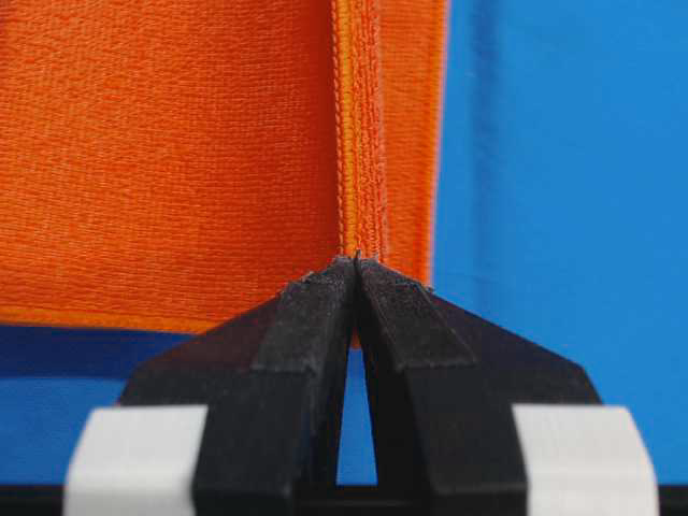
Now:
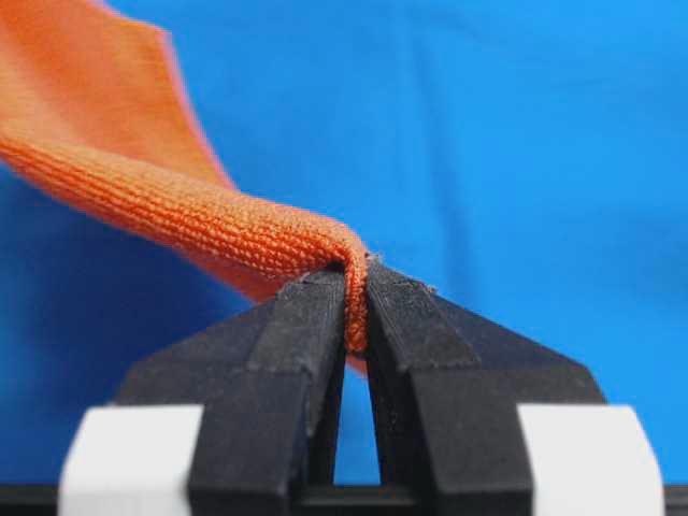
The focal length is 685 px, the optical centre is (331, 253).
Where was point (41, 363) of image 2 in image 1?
out of view
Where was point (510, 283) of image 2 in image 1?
out of view
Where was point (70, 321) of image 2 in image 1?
out of view
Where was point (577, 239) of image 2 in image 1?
out of view
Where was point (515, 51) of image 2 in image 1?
out of view
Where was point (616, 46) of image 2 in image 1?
out of view
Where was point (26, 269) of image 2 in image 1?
out of view
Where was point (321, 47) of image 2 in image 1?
out of view
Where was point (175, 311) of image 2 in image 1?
out of view
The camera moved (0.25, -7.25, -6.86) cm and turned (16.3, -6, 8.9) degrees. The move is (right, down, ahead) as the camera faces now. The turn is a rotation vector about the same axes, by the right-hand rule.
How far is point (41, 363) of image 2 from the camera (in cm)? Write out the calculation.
Match in image 1: out of view, so can't triangulate
Depth ≈ 31.5 cm
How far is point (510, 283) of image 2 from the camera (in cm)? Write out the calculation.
Match in image 1: out of view, so can't triangulate
Depth ≈ 34.1 cm
